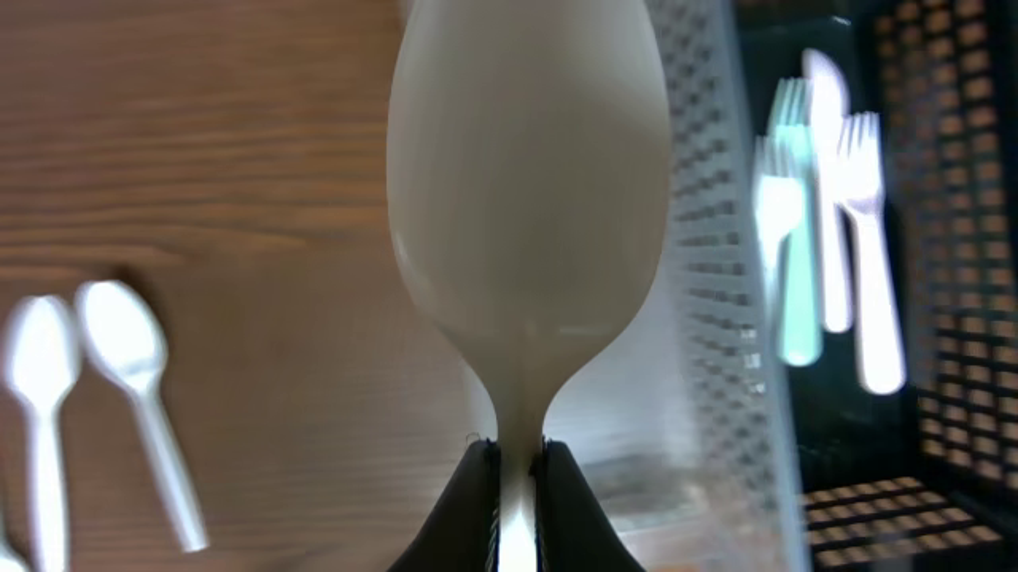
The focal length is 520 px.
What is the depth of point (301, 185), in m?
0.297
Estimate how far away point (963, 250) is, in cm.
24.7
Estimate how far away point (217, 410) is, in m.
0.303
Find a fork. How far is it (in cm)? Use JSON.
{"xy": [878, 331], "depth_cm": 29.2}
